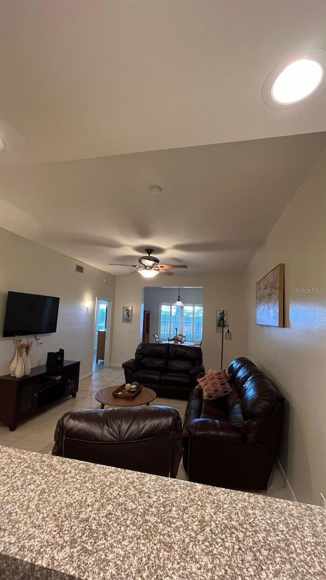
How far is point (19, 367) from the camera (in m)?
3.561
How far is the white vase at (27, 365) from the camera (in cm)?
370.9
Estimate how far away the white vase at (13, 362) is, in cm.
359.6
